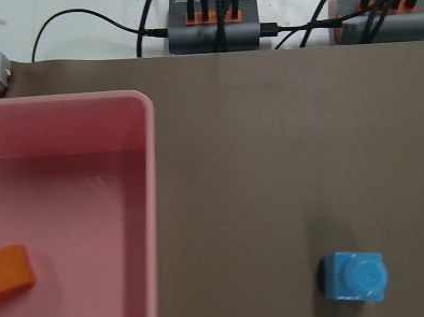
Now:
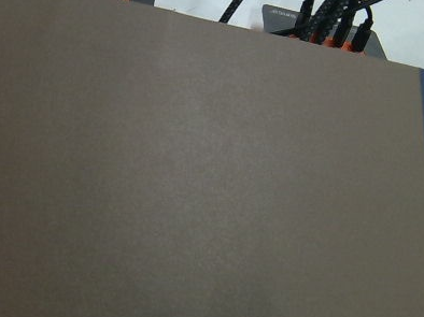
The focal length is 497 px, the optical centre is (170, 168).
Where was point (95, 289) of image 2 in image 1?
[280, 216]
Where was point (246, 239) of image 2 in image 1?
[351, 175]
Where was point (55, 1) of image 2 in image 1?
[216, 64]
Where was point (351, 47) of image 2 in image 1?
[406, 4]
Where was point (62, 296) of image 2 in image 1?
[267, 222]
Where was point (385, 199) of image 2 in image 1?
out of view
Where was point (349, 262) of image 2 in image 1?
[410, 176]
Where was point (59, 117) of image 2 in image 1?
[239, 133]
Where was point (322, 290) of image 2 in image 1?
[396, 194]
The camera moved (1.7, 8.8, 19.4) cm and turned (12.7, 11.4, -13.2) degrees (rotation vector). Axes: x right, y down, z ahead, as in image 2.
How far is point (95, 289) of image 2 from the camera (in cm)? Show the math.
Match in image 1: (280, 216)
Lens distortion: small
Without the rotation = (280, 216) rotated by (-12.7, -11.4, 13.2) degrees = (156, 342)
Parallax in x = 156 − 95 = 61 px
Pixels from centre = 156 − 170 = -14 px
Depth = (focal length × move right − pixels from centre × move ahead) ÷ parallax = (497 × 1.7 − (-14) × 19.4) ÷ 61 = (844.9 − (-271.6)) ÷ 61 = 1116.5 ÷ 61 = 18.3 cm
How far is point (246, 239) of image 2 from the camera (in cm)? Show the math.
Match in image 1: (351, 175)
Lens distortion: small
Without the rotation = (351, 175) rotated by (-12.7, -11.4, 13.2) degrees = (231, 314)
Parallax in y = 314 − 239 = 75 px
Pixels from centre = 314 − 168 = 146 px
Depth = (focal length × move down − pixels from centre × move ahead) ÷ parallax = (497 × 8.8 − 146 × 19.4) ÷ 75 = (4373.6 − 2832.4) ÷ 75 = 1541.2 ÷ 75 = 20.5 cm
